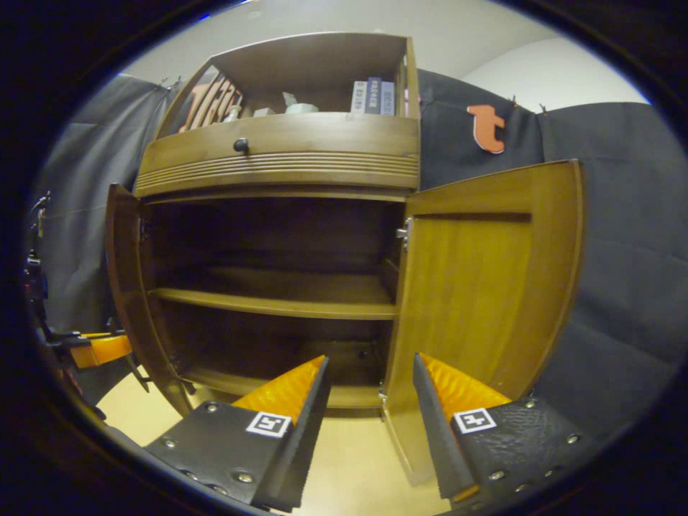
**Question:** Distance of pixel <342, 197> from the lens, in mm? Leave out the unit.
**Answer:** 329

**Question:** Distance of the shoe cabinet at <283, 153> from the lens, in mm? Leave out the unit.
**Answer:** 307

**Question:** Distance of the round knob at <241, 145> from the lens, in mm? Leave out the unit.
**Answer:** 289

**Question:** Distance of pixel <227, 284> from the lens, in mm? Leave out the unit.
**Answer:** 487

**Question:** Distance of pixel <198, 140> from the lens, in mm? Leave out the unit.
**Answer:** 304

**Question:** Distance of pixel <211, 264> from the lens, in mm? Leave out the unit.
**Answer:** 616

